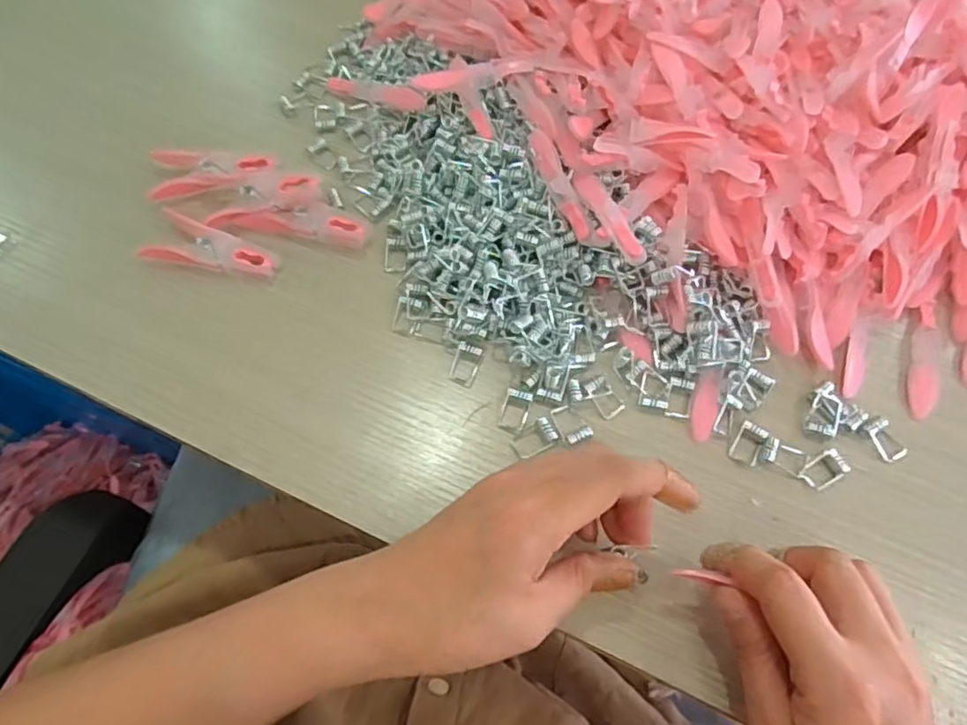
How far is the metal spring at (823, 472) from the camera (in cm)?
31.4
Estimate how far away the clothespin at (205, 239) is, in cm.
37.8
